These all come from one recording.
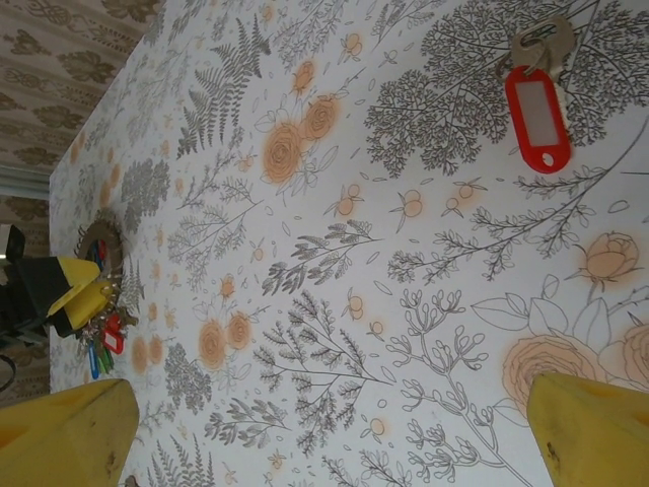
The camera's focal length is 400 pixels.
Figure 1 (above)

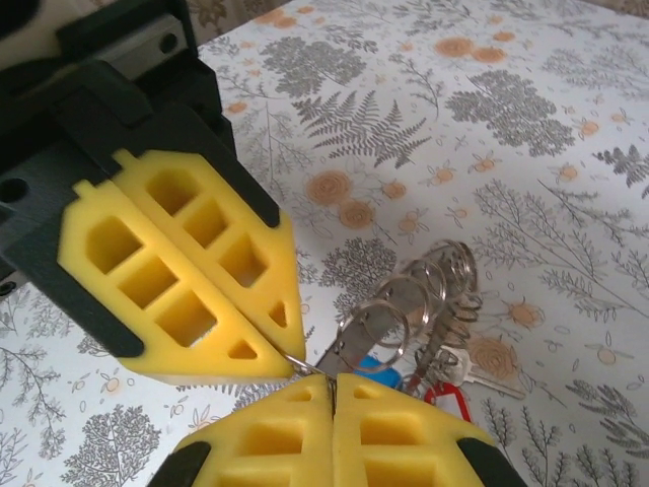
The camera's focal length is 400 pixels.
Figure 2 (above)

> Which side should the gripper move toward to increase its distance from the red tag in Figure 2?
left
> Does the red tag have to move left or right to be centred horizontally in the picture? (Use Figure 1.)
left
